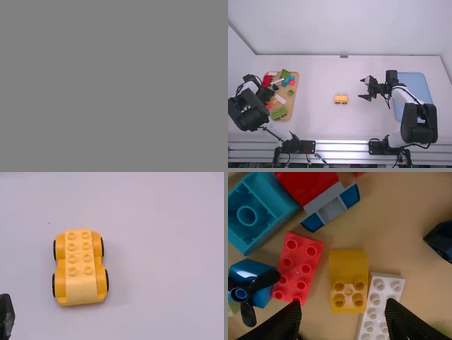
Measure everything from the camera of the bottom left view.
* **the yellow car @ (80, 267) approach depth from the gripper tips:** 4.9 inches.
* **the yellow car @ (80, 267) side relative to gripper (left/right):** Left.
